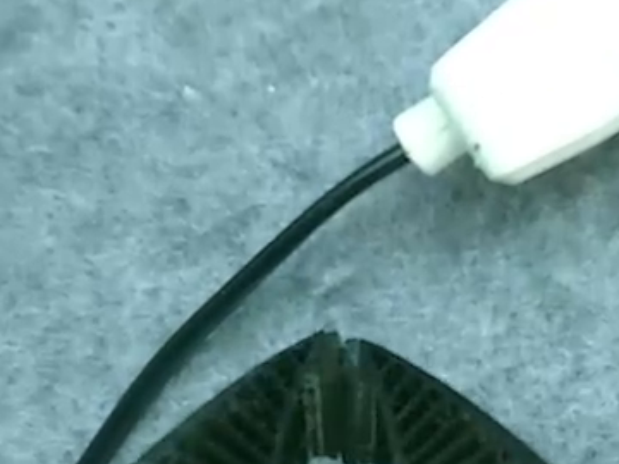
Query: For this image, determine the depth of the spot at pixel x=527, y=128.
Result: Roughly 9.3 cm
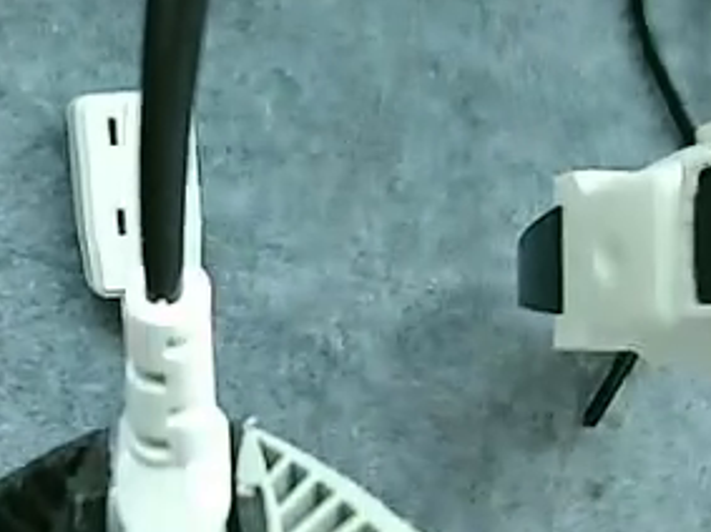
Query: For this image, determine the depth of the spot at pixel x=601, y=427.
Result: Roughly 33.8 cm
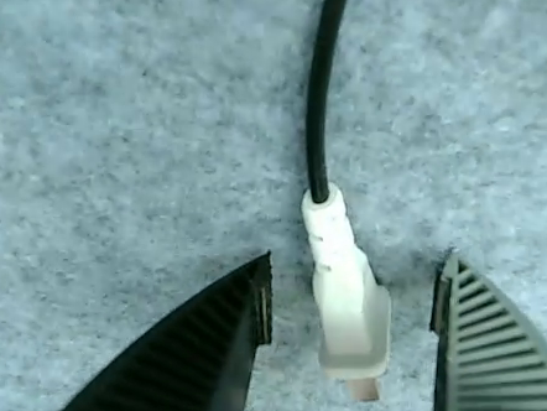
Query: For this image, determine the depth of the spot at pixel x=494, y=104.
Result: Roughly 9.3 cm
